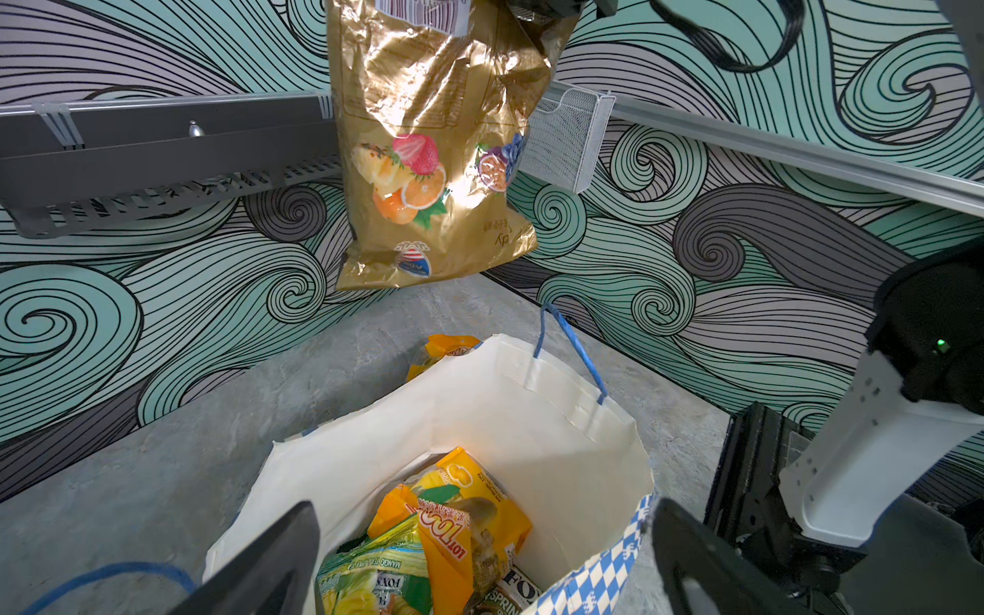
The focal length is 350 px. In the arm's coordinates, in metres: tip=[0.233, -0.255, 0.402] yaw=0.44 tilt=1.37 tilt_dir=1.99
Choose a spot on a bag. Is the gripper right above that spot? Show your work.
Bag: at (504, 402)
Going straight down, the gripper lands: below the image
Error right in the image ≈ 0.044 m
Error up in the image ≈ 0.207 m
Image right, in the arm's axes = (cos(yaw), sin(yaw)) = (cos(0.44), sin(0.44)) = (0.905, 0.426)
Image up, in the arm's axes = (-sin(yaw), cos(yaw)) = (-0.426, 0.905)
Move = error right × image right + error up × image up = 0.044 × (0.905, 0.426) + 0.207 × (-0.426, 0.905) = (-0.048, 0.206) m
Target = tip + move = (0.233, -0.255) + (-0.048, 0.206) = (0.185, -0.049) m
Distance to move = √((-0.048)² + 0.206²) = 0.212 m
Lined up (within 0.02 m)? 0.212 ≥ 0.02, so no
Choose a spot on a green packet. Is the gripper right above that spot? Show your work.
Green packet: at (374, 579)
Going straight down, the gripper lands: below the image
Error right in the image ≈ -0.074 m
Error up in the image ≈ 0.070 m
Image right, in the arm's axes = (cos(yaw), sin(yaw)) = (cos(0.44), sin(0.44)) = (0.905, 0.426)
Image up, in the arm's axes = (-sin(yaw), cos(yaw)) = (-0.426, 0.905)
Move = error right × image right + error up × image up = -0.074 × (0.905, 0.426) + 0.070 × (-0.426, 0.905) = (-0.097, 0.032) m
Target = tip + move = (0.233, -0.255) + (-0.097, 0.032) = (0.136, -0.223) m
Distance to move = √((-0.097)² + 0.032²) = 0.102 m
Lined up (within 0.02 m)? 0.102 ≥ 0.02, so no
